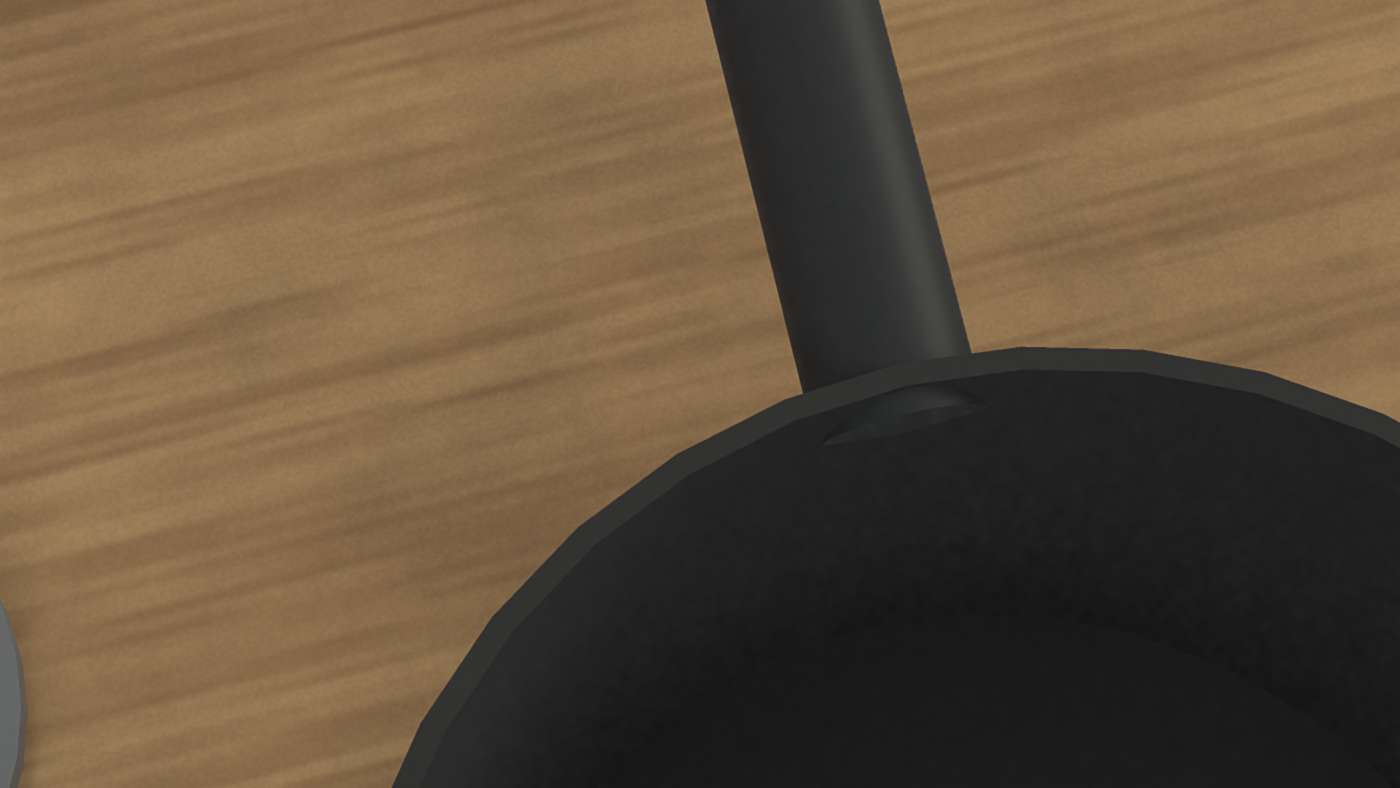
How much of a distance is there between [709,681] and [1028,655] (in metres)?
0.049

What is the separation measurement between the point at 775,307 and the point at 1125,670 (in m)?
0.082

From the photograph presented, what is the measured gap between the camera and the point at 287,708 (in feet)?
1.266

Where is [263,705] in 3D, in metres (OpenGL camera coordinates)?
(-0.067, -0.048, -0.386)

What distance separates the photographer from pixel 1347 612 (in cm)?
34.5

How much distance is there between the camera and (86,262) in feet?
1.361

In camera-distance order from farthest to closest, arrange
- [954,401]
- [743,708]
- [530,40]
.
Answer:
[530,40]
[743,708]
[954,401]

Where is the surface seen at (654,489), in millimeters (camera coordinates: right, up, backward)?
(-5, -11, -298)

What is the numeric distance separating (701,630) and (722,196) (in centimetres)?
9.3

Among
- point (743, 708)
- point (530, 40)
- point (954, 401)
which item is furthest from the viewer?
point (530, 40)

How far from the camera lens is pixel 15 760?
0.379 meters

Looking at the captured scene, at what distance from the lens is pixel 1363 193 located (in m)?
0.419

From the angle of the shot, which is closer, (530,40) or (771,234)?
(771,234)

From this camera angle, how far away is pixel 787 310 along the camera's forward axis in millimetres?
315

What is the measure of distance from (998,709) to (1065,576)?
0.083 feet

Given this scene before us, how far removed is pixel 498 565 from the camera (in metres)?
0.395

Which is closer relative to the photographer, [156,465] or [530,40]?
[156,465]

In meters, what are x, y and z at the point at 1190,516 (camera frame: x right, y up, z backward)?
(0.066, -0.017, -0.341)

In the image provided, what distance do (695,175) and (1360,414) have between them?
14.9cm

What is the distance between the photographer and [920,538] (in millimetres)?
354

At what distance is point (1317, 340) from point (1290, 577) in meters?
0.075

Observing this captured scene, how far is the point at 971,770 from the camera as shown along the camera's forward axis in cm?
37.8
